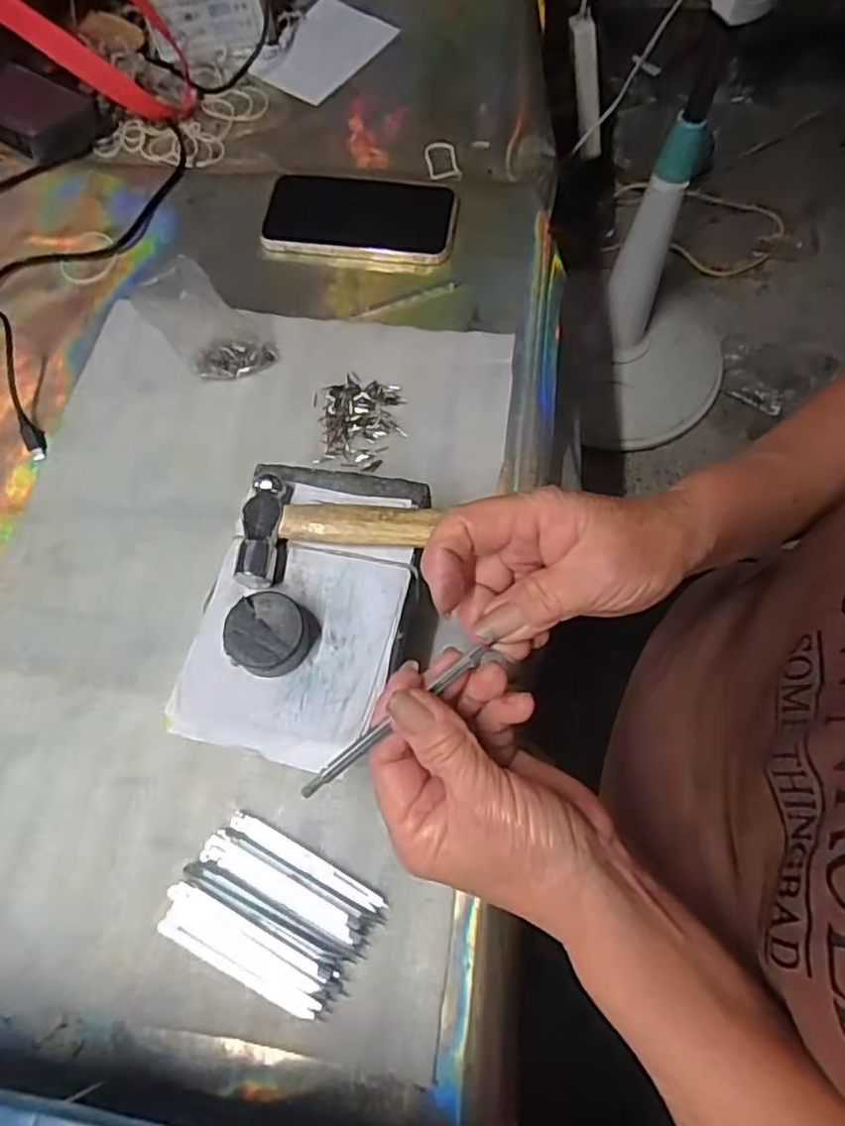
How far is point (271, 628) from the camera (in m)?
0.311
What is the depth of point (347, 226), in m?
0.511
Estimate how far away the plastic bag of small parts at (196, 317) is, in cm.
44.1
